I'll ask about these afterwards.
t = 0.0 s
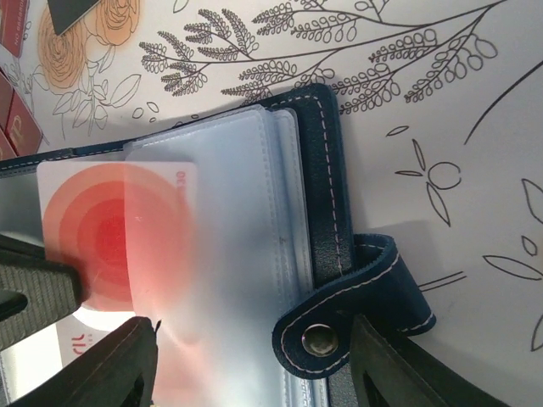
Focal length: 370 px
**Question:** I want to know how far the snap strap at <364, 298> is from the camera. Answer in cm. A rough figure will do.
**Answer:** 9 centimetres

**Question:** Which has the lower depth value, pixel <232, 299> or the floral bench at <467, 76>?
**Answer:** The floral bench at <467, 76>

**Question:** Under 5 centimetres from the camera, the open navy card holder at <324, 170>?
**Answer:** No

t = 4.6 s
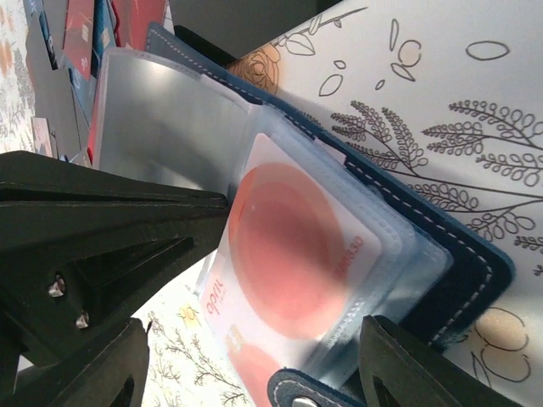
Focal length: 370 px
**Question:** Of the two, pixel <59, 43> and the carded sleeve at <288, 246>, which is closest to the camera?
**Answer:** The carded sleeve at <288, 246>

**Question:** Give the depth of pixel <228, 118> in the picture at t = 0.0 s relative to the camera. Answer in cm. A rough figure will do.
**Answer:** 10 centimetres

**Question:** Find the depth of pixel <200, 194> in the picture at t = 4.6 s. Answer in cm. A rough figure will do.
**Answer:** 13 centimetres

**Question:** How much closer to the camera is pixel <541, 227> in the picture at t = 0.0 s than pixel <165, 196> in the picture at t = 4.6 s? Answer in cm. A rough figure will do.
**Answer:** 5 centimetres

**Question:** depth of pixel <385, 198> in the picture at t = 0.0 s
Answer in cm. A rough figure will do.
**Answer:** 9 centimetres

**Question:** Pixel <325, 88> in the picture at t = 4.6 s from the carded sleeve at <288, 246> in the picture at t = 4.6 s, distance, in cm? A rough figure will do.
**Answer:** 5 centimetres

